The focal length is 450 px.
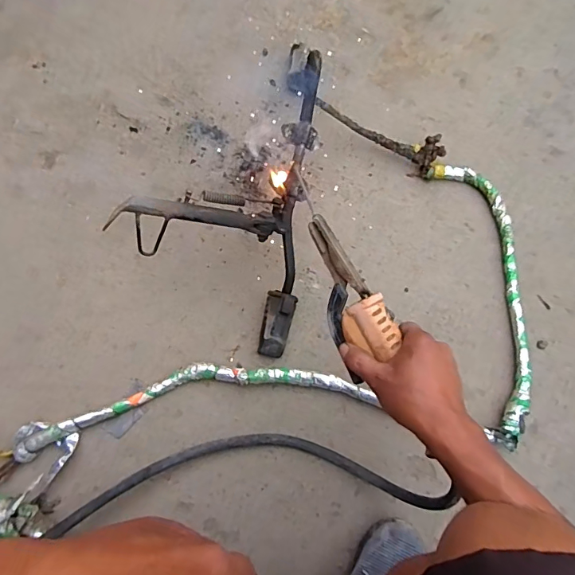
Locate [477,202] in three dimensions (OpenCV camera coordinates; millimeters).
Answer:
(309, -138, 725)

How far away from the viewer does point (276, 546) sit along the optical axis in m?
0.581

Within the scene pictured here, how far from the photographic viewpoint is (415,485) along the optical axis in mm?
601

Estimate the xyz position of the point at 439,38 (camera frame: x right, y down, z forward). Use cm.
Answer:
(27.6, -45.3, 81.3)

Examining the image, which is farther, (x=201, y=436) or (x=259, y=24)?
(x=259, y=24)

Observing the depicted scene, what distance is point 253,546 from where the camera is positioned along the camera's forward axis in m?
0.578

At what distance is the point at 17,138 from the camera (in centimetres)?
73.0

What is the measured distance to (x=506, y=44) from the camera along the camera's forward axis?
81.2 centimetres

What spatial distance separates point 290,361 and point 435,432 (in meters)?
0.291

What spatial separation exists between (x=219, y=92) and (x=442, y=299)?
0.509 metres

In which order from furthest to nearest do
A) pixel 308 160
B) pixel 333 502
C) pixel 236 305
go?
pixel 308 160, pixel 236 305, pixel 333 502

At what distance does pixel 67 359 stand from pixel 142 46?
549 mm

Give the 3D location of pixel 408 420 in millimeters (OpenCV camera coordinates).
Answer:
(113, 123, 413)

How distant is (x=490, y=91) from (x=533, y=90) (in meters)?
0.078

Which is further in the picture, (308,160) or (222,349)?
(308,160)

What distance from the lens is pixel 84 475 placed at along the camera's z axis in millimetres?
600

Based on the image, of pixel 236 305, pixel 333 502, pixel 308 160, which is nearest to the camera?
pixel 333 502

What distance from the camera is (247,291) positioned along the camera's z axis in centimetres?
67.8

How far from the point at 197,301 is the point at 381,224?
1.029ft

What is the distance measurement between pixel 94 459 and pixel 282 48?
2.405 feet

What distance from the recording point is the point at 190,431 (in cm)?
61.7

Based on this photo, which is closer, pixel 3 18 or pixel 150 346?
pixel 150 346

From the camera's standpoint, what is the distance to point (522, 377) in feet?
2.075
